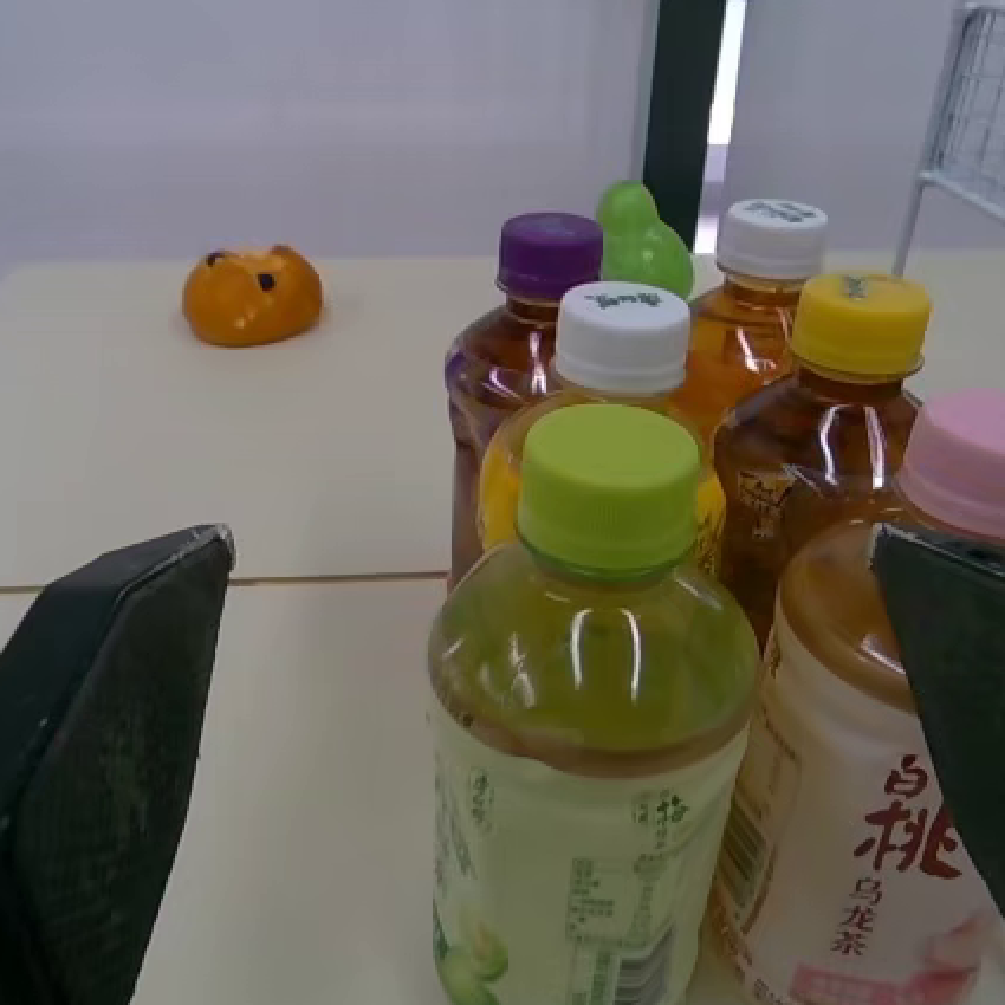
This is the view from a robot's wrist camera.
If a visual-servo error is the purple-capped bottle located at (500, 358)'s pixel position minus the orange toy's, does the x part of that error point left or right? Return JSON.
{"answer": "right"}
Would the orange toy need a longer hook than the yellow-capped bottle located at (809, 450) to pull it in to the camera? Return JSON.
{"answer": "yes"}
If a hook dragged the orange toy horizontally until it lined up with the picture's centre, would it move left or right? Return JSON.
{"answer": "right"}
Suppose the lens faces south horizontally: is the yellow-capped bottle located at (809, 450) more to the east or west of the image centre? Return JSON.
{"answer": "west"}
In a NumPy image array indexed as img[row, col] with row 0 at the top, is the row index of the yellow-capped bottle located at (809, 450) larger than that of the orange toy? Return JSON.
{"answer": "yes"}
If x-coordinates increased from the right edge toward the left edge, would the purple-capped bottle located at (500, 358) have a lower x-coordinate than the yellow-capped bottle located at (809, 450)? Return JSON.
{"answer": "no"}
